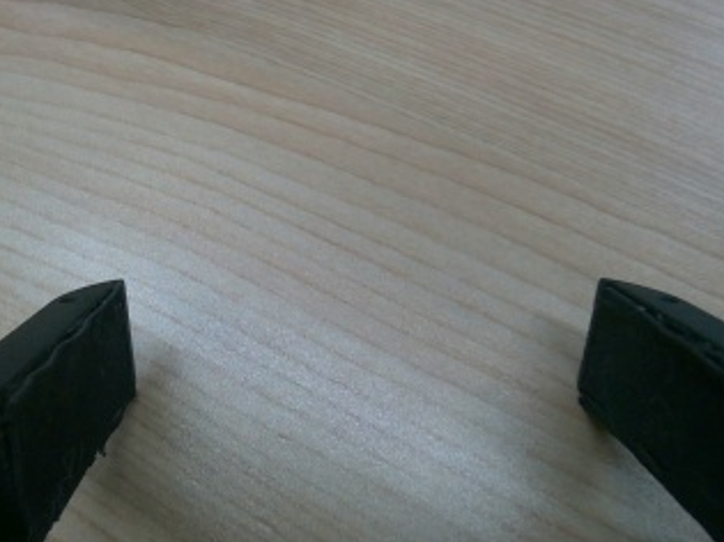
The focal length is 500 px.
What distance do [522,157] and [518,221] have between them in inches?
0.74

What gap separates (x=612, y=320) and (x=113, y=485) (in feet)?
0.301

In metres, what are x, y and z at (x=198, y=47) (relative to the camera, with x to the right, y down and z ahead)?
(-0.047, -0.064, 0.138)

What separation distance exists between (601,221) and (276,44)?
97mm

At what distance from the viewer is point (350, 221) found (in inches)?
4.58

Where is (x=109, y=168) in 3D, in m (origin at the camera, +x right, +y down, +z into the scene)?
(-0.063, -0.026, 0.119)

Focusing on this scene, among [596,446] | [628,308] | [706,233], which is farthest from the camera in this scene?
[706,233]

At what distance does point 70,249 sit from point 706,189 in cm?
15.0

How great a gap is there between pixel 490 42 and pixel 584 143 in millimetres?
41

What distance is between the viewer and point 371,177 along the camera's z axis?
0.400 ft

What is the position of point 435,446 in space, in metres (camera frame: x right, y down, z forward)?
(0.014, 0.033, 0.097)

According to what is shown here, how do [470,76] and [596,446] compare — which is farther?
[470,76]

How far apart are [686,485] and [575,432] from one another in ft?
0.096

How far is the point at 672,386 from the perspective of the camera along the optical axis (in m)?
0.071

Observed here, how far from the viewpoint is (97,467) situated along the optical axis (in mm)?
91

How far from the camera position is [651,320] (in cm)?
7.5

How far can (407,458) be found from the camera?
9.5 centimetres

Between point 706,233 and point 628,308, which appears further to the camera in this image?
point 706,233

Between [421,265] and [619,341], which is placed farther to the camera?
[421,265]

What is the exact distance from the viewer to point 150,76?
0.434 feet

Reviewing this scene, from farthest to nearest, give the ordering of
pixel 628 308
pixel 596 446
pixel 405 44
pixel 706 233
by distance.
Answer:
1. pixel 405 44
2. pixel 706 233
3. pixel 596 446
4. pixel 628 308

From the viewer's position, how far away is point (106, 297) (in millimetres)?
75

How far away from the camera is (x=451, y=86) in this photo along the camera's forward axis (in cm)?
13.6
